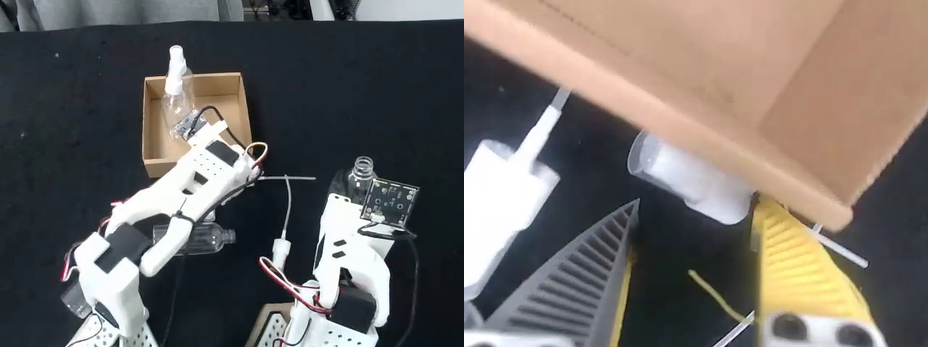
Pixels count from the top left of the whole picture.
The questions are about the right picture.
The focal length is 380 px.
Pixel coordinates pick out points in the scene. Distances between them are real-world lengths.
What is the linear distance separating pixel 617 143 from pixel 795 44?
72mm

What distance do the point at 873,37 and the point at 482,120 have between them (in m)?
0.121

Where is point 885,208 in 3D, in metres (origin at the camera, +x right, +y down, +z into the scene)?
(0.089, 0.017, 0.186)

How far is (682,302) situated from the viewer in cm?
17.1

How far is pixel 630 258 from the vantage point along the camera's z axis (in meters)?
0.116

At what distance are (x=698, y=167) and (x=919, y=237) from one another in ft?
0.464

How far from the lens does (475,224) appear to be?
0.112m

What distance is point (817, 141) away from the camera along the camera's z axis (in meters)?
0.115

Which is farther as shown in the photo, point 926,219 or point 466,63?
point 926,219

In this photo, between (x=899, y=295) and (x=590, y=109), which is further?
(x=899, y=295)

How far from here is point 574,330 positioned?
0.081m

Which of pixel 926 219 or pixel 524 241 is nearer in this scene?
pixel 524 241

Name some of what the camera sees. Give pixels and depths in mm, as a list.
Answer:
- cardboard box [682,61]: 126 mm

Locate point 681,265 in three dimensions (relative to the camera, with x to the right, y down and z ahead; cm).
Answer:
(-0.6, 3.8, 16.2)

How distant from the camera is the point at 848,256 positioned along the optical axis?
0.190 metres

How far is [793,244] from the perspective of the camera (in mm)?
106

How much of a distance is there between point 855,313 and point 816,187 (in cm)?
2.9

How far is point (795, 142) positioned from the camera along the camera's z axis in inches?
4.85
